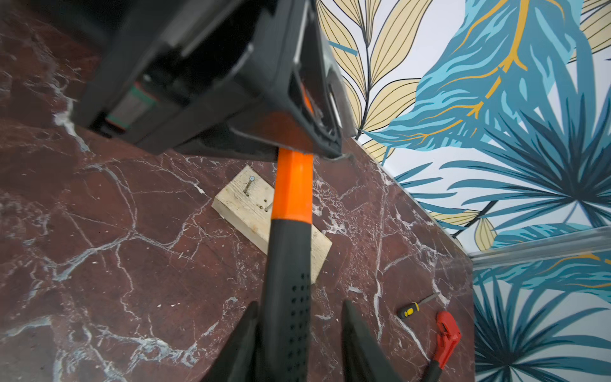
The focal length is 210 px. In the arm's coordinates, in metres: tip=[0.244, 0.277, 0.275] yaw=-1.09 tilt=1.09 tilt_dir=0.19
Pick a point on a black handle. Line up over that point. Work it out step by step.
Black handle: at (290, 281)
Spot straight below the gripper: (301, 310)
Offset right in the picture ≈ -0.013 m
Offset up in the picture ≈ 0.008 m
Picture right, in the arm's axes = (cos(yaw), sin(yaw)) = (cos(-1.09), sin(-1.09)) = (0.462, -0.887)
Picture up, in the arm's axes = (-sin(yaw), cos(yaw)) = (0.887, 0.462)
Move = offset right × picture right + offset up × picture up = -0.013 × (0.462, -0.887) + 0.008 × (0.887, 0.462) = (0.001, 0.015) m
New position = tip + move = (0.244, 0.277) + (0.001, 0.015) = (0.245, 0.292) m
Distance to move = √(0.001² + 0.015²) = 0.015 m
Lined up already (within 0.02 m)? 0.015 < 0.02, so yes
